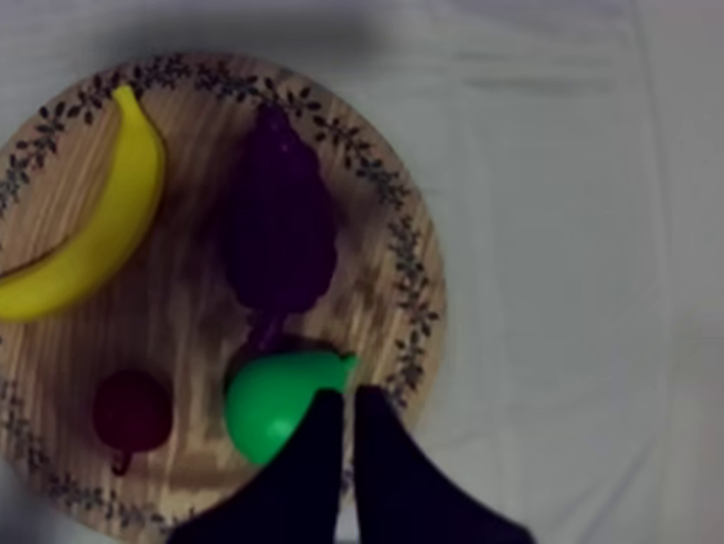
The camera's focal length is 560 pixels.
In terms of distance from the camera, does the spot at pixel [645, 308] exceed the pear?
yes

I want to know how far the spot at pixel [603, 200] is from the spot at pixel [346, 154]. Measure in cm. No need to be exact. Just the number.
21

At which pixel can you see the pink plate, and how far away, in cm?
not in frame

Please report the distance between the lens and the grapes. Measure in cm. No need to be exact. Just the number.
29

